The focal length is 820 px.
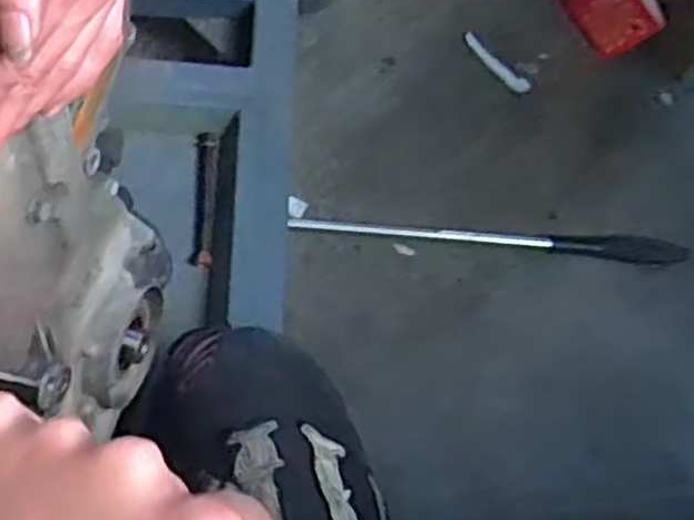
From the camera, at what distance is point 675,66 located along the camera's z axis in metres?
1.154

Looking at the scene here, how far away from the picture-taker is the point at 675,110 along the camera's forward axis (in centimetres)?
117.9

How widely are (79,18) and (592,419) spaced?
32.62 inches

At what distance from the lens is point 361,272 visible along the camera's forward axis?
0.990 metres

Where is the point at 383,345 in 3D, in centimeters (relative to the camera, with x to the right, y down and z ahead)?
(3.3, 9.4, 97.2)

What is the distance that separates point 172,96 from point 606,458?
600mm

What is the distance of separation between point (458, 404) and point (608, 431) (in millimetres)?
152

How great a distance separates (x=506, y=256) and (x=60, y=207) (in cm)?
71.9

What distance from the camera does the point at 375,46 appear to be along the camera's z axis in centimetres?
113.6

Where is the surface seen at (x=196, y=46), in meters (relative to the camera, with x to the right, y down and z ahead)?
(-0.176, -0.252, 0.942)

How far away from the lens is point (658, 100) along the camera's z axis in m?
1.177

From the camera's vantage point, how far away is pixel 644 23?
114.6 cm

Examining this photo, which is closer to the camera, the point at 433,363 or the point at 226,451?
the point at 226,451

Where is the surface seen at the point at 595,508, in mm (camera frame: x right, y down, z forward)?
(242, 254, 977)

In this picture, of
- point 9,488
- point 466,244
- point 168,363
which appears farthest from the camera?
point 466,244

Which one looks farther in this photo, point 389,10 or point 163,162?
point 389,10

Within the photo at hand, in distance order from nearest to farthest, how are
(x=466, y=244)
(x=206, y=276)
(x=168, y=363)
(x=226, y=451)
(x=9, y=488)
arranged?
(x=9, y=488) < (x=226, y=451) < (x=168, y=363) < (x=206, y=276) < (x=466, y=244)

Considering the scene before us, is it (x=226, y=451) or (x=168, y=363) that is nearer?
(x=226, y=451)

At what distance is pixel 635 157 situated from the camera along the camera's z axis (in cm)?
114.8

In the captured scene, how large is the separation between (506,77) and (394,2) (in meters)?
0.175

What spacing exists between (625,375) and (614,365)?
0.016m

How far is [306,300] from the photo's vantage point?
37.61 inches

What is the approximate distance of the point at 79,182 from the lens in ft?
1.364
